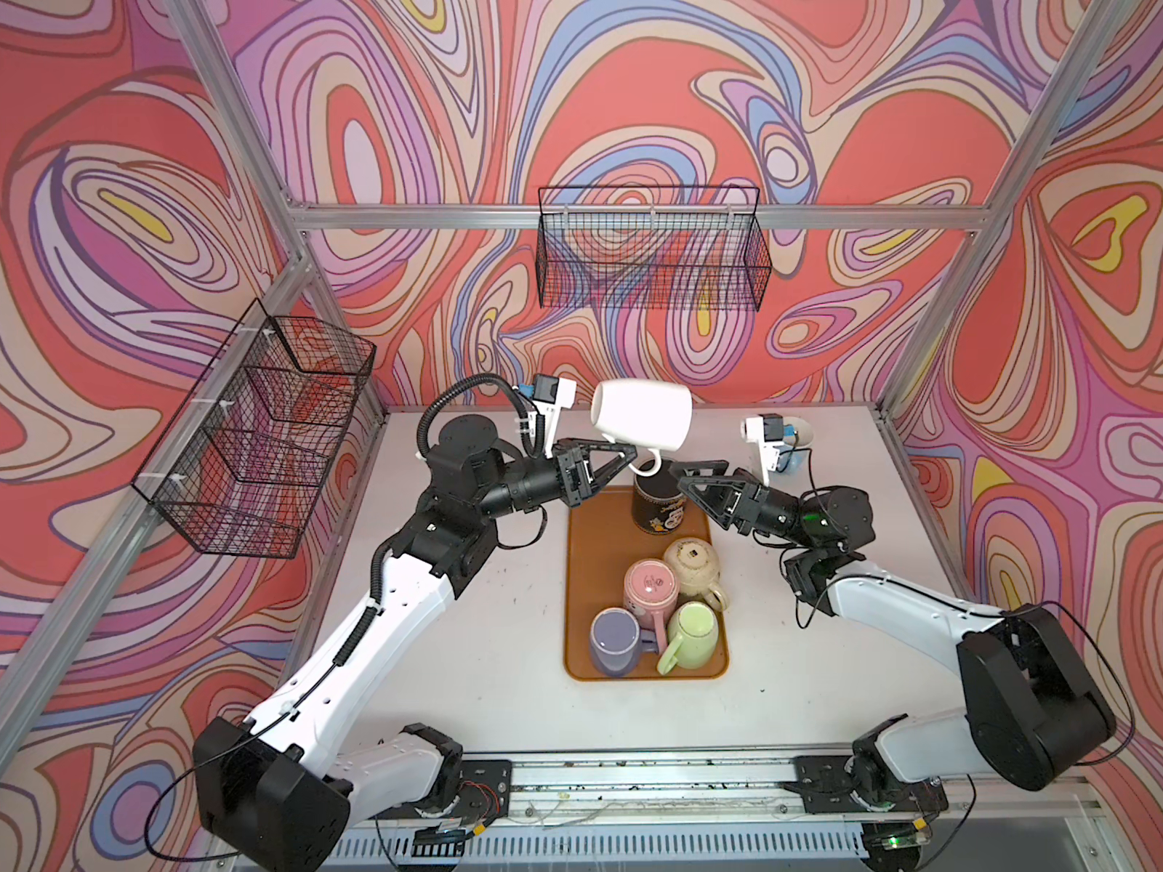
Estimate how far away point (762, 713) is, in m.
0.83
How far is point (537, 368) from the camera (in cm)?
118.6
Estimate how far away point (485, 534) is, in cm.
53.9
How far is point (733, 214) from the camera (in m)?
0.89
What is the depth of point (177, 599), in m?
0.69
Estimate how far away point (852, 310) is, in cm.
109.2
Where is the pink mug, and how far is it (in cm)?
(651, 584), 83.1 cm
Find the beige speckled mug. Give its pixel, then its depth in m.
(695, 562), 0.882 m
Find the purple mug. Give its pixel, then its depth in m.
(616, 636), 0.812 m
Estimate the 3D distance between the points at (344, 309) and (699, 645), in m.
0.91
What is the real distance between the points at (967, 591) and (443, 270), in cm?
115.6
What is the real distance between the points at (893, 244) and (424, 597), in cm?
99.6
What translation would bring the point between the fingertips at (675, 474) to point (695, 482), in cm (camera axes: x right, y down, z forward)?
1.9, 0.9, -4.0
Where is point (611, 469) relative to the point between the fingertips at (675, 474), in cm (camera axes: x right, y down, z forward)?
-8.1, -0.6, -5.2
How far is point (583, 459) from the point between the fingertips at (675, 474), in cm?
13.7
